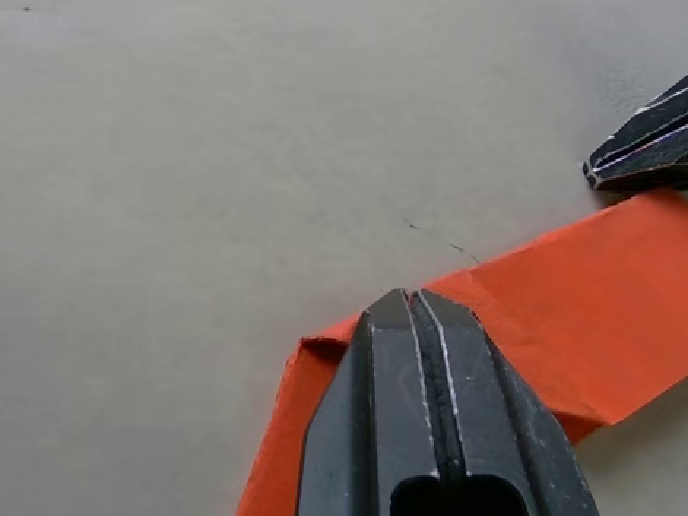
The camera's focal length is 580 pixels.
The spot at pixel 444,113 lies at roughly 162 mm from the camera.
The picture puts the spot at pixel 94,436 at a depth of 88 mm.
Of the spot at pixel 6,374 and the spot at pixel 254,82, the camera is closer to the spot at pixel 6,374.
